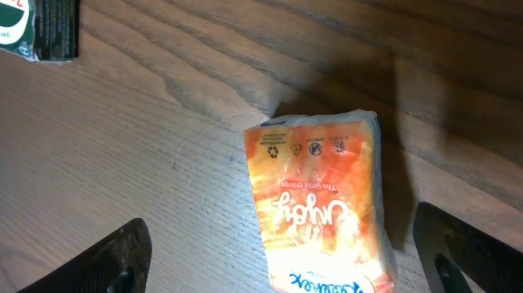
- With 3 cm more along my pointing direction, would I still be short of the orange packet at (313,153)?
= nope
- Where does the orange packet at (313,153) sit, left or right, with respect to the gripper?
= right
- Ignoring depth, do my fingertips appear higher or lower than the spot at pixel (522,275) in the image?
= higher
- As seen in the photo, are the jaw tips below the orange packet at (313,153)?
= yep
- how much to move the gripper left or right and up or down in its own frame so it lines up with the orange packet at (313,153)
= right 1.4 cm, up 2.1 cm
